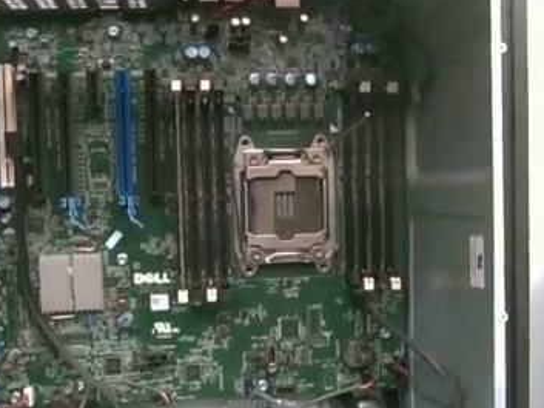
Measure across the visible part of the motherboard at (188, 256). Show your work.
True span ≈ 28.1 cm
Edge pixels: (175, 14), (197, 398)
Span in pixels = √((197 − 175)² + (398 − 14)²) = 385 px
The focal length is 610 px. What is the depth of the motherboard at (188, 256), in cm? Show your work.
Depth = focal length × true span ÷ span in pixels = 610 × 28.1 ÷ 385 = 44.5 cm
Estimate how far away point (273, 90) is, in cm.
44.2
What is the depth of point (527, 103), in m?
0.304
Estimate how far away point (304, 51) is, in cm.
44.4
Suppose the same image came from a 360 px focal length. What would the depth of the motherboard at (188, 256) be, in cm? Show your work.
Depth = focal length × true span ÷ span in pixels = 360 × 28.1 ÷ 385 = 26.3 cm
